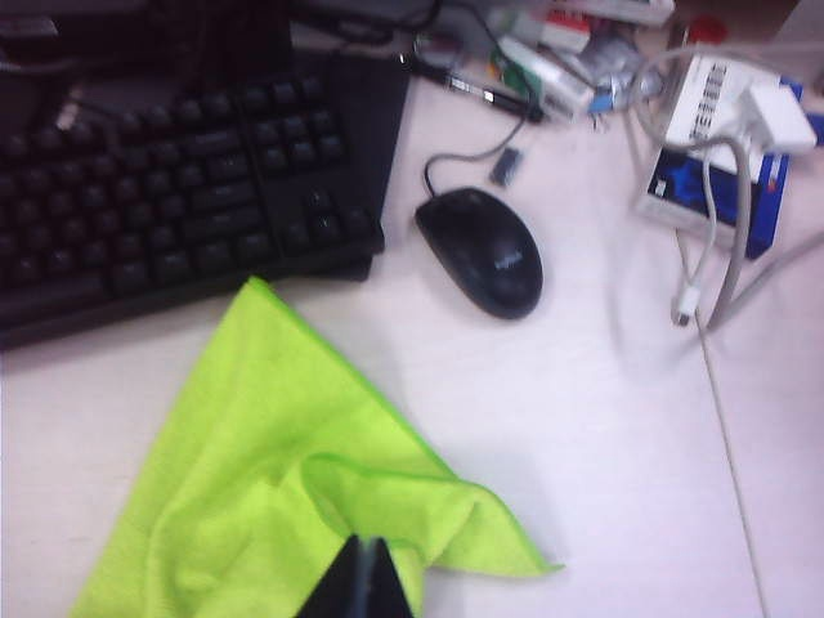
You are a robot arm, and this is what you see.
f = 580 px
Query: Between the rag and the mouse, which would max() with key set to pixel x return, the rag or the mouse?
Result: The mouse.
Query: To narrow the gap between the rag and the mouse by nudging only the mouse, which side of the mouse do you touch, left or right, in the camera's view?
Result: Right.
Query: Rotating the picture 90 degrees counterclockwise, which would sit farther right, the rag or the mouse?
Result: The rag.
